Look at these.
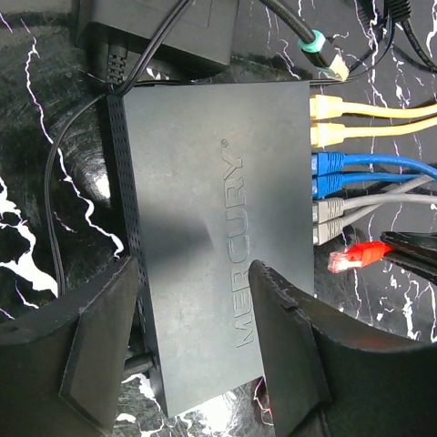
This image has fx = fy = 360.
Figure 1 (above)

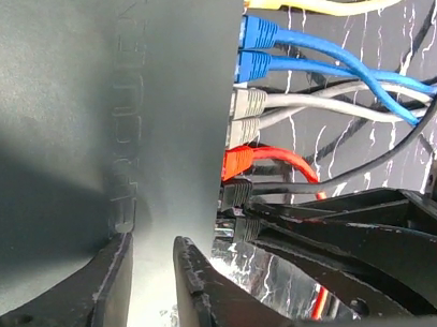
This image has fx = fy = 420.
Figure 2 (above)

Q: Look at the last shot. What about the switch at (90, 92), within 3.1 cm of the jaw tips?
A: Nope.
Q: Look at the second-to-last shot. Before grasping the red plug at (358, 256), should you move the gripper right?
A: Yep.
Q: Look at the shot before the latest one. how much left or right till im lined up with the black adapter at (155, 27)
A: Left: 1.4 cm.
